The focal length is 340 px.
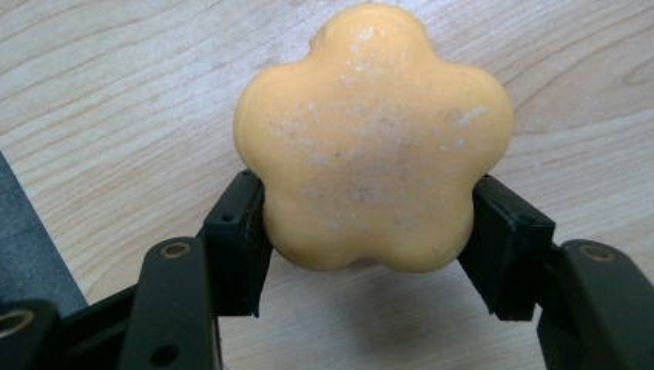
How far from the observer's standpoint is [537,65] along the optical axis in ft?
0.348

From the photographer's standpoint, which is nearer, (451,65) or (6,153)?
(451,65)

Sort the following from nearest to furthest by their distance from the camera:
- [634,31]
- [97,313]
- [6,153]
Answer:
[97,313], [634,31], [6,153]

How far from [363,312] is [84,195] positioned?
0.382 ft

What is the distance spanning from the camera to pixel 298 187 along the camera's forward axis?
7.2 centimetres

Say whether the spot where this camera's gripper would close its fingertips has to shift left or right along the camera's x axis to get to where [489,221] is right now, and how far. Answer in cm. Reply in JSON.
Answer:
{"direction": "right", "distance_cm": 2.8}

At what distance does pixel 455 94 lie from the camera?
0.218ft

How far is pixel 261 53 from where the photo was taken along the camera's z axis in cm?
11.2

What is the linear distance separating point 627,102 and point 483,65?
4.7 cm

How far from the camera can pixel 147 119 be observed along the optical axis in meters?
0.120

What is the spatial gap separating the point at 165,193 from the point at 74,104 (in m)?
0.046

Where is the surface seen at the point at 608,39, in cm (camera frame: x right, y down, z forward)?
(8.7, -4.5, 10.3)

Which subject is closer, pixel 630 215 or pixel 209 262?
pixel 209 262

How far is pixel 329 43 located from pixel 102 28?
96 mm

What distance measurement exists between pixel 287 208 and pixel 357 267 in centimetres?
5.9

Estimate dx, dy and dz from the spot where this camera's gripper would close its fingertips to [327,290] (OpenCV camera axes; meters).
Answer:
(-0.009, 0.032, 0.013)

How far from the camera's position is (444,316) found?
0.409 feet

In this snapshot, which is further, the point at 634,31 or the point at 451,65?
the point at 634,31

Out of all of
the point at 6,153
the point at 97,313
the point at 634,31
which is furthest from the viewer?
the point at 6,153

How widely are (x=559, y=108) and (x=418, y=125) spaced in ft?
0.233

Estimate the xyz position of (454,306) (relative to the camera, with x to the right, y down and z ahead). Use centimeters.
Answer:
(4.7, 4.5, 12.4)

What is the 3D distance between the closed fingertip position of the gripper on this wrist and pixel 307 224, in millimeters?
42

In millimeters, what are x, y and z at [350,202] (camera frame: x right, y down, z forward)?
(5, 4, 73)

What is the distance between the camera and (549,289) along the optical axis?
0.070m

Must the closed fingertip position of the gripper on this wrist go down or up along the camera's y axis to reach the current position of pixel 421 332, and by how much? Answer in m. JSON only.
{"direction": "down", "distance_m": 0.048}

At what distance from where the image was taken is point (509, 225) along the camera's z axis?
6.9 centimetres

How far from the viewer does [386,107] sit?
67 millimetres
